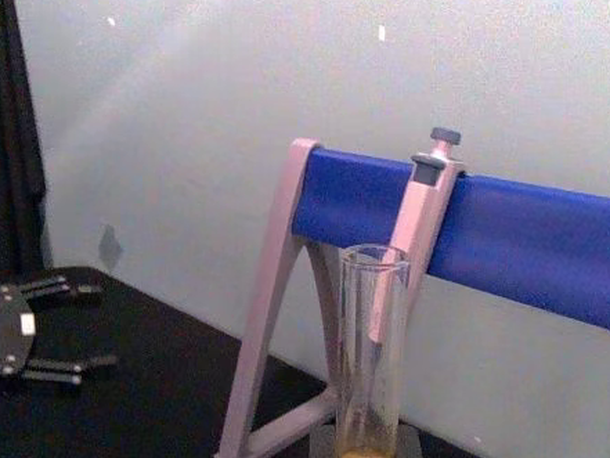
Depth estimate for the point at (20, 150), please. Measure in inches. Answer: It's 38.3 in away.
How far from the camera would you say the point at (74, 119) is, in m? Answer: About 0.885 m from the camera.
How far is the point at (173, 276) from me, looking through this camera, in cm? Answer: 78.2 cm from the camera.
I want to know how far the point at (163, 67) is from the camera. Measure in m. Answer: Maybe 0.709 m.
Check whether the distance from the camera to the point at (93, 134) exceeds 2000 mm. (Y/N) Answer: N
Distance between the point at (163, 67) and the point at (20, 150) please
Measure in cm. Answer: Close to 41.4 cm.
